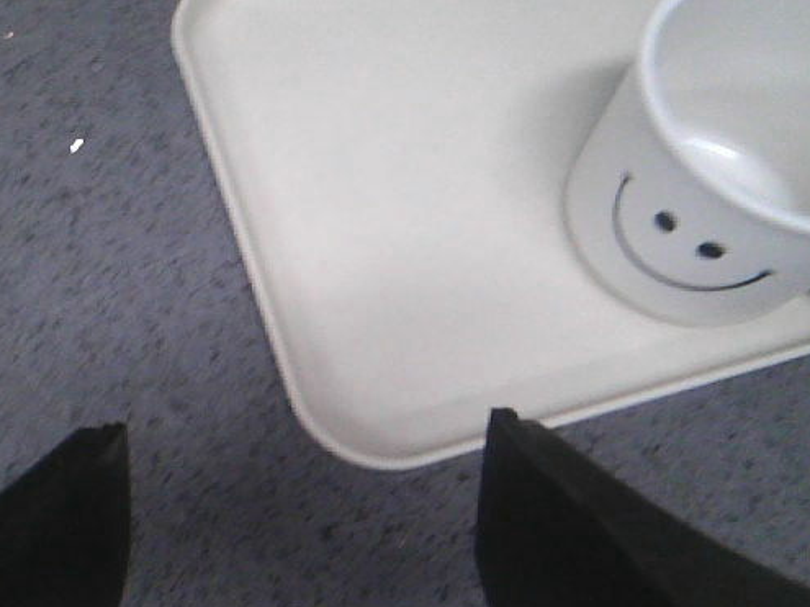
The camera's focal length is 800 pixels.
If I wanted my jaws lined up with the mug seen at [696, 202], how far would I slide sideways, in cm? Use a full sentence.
The lateral move that lines the hand up with the mug seen at [696, 202] is 10.9 centimeters to the right.

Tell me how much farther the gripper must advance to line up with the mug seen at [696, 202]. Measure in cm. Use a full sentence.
The forward offset of the mug seen at [696, 202] from the gripper's fingertips along the tool axis is 11.8 centimeters.

